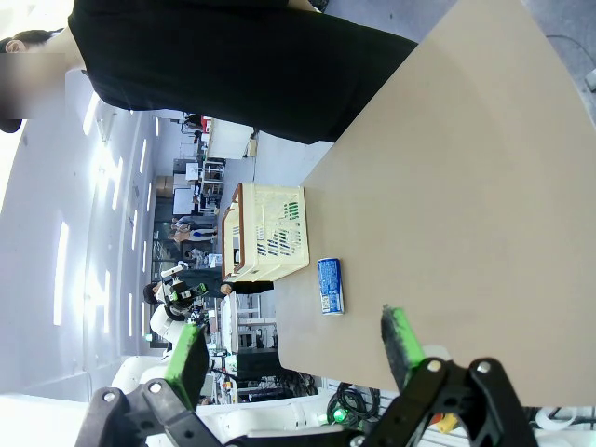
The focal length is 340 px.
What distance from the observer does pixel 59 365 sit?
2639mm

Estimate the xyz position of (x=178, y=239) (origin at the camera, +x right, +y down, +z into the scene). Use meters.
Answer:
(-1.924, 0.155, 5.166)

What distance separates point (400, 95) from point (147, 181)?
510.8 centimetres

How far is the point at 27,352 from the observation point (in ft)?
7.101

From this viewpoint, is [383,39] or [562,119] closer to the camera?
[562,119]

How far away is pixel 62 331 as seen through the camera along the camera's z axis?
2.811 meters

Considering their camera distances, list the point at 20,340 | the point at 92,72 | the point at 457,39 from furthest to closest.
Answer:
1. the point at 20,340
2. the point at 92,72
3. the point at 457,39

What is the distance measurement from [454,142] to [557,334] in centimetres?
30.9

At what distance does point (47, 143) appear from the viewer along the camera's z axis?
102.11 inches

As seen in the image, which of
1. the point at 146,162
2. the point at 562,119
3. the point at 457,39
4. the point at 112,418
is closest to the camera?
the point at 112,418

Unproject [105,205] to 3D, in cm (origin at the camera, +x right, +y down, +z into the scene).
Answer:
(-256.0, -32.8, 396.8)

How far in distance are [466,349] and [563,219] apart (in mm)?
232

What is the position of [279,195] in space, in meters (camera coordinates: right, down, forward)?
(-0.056, -0.105, 1.005)

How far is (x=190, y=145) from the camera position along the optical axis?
524.2 centimetres

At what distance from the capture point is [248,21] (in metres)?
0.575

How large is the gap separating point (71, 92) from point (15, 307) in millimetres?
2309

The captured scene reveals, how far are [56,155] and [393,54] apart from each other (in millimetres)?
3435

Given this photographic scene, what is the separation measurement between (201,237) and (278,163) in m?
2.196

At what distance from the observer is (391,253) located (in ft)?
2.008

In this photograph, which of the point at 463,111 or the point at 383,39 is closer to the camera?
the point at 463,111

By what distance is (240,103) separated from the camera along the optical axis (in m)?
0.710

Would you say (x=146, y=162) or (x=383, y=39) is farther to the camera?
(x=146, y=162)

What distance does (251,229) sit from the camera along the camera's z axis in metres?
0.939
